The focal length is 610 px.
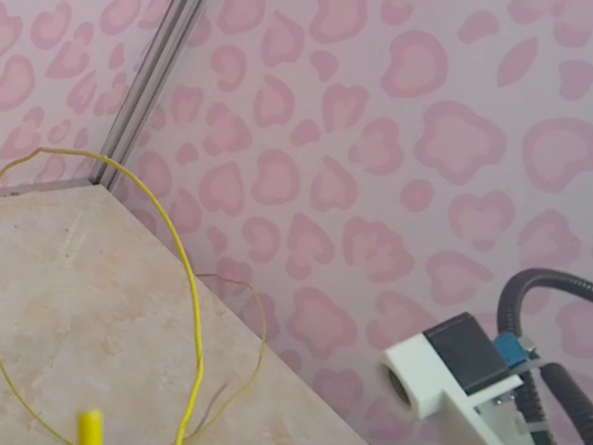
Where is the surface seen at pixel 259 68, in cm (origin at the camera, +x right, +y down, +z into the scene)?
(-5.5, -19.2, 84.9)

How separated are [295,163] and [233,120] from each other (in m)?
0.10

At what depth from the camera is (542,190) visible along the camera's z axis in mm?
766

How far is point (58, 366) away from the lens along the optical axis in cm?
55.3

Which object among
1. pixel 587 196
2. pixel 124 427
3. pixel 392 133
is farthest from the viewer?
pixel 392 133

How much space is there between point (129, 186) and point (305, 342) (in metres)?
0.34

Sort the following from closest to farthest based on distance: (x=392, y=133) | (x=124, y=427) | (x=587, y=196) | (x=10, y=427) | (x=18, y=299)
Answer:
(x=10, y=427) → (x=124, y=427) → (x=18, y=299) → (x=587, y=196) → (x=392, y=133)

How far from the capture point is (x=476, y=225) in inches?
31.11

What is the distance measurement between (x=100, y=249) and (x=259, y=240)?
0.23 meters

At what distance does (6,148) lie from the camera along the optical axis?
723 millimetres

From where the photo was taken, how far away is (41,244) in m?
0.68

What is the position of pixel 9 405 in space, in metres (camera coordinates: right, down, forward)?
(-0.242, 0.149, 0.484)

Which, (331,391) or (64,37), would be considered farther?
(331,391)

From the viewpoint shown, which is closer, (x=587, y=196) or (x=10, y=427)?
(x=10, y=427)

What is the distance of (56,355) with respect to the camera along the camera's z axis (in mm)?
562

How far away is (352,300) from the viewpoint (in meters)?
0.85

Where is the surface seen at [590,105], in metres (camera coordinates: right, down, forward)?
(0.273, -0.110, 0.742)

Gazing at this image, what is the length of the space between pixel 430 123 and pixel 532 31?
126mm

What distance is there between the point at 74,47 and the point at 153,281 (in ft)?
0.97

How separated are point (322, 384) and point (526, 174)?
338 mm

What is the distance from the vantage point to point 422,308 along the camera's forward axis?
32.39 inches

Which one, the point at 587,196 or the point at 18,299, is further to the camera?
the point at 587,196

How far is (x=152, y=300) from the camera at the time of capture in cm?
73.7
